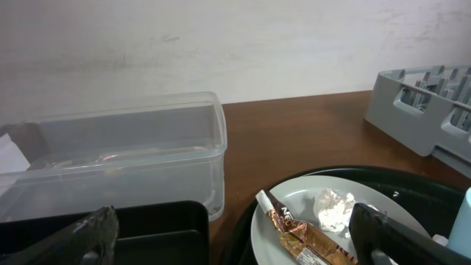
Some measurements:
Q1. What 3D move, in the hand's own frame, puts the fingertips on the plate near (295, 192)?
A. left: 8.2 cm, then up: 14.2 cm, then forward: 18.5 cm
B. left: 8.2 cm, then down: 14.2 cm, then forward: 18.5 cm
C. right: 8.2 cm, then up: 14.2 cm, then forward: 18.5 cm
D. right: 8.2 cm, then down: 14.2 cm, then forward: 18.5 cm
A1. D.

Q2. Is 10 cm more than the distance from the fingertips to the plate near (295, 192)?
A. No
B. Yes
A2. A.

